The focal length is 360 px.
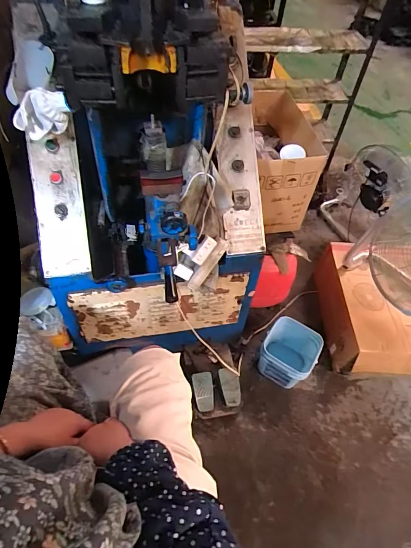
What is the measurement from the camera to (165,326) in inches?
50.65

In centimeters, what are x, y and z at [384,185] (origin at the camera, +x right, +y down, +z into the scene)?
(88.9, -44.2, 177.0)

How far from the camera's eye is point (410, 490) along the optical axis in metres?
1.293

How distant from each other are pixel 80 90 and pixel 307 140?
3.465ft

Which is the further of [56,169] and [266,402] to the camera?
[266,402]

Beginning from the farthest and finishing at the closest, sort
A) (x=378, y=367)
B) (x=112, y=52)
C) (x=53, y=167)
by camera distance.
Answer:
1. (x=378, y=367)
2. (x=53, y=167)
3. (x=112, y=52)

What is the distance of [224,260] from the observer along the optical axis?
1.095 metres

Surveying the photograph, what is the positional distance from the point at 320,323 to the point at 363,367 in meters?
0.311

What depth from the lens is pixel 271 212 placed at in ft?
4.811

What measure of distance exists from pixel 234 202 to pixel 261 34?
103.3 centimetres

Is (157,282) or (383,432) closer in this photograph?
(157,282)

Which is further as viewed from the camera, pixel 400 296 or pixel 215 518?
pixel 400 296

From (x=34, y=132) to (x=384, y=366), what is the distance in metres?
1.436

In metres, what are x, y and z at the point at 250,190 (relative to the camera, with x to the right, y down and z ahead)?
(0.137, -0.256, 1.094)

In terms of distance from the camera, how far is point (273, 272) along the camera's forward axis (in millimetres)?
1531

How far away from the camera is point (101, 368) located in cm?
128.5

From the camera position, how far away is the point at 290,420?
1415 mm

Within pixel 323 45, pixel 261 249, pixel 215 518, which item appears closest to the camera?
pixel 215 518

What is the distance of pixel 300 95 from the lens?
1.787 meters

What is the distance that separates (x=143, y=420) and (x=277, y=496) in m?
0.940

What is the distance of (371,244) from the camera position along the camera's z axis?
1576mm

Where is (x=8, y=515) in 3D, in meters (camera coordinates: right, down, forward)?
(-0.128, 0.156, 0.230)

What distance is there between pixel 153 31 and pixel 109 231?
58.5 cm
